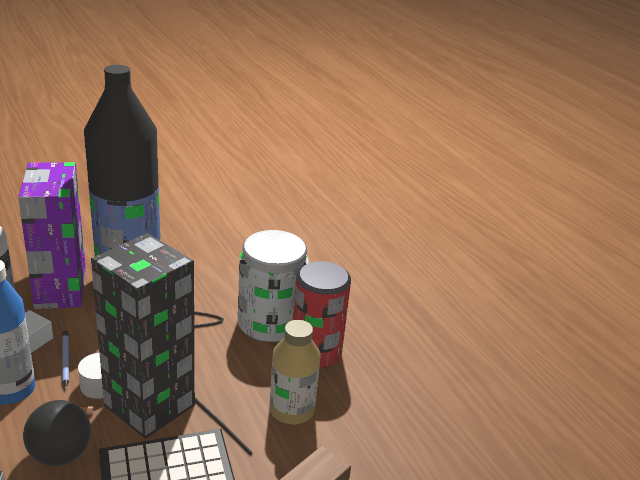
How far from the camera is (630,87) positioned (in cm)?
195.7

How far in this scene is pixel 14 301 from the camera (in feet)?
2.693

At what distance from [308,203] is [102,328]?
1.858 ft

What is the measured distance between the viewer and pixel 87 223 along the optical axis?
120.3 centimetres

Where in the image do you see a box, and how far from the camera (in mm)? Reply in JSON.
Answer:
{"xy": [145, 332], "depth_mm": 770}

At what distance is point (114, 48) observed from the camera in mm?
1889

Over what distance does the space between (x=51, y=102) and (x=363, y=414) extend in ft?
3.383

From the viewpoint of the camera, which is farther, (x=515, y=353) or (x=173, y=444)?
(x=515, y=353)

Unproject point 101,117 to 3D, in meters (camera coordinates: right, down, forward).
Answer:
(-0.261, -0.146, 0.923)

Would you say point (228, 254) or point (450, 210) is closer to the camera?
point (228, 254)

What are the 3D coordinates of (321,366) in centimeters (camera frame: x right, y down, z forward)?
(0.2, 15.7, 95.6)

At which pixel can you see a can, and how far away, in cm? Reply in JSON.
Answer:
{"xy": [323, 306], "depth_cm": 90.6}

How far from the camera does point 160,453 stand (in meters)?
0.805

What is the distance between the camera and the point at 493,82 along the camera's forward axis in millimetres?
1904

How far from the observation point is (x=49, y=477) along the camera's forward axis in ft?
2.587

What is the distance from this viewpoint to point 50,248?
0.970 meters

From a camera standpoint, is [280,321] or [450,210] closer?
[280,321]

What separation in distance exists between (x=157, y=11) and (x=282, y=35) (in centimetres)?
37.9

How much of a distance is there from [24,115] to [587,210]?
1.085 metres
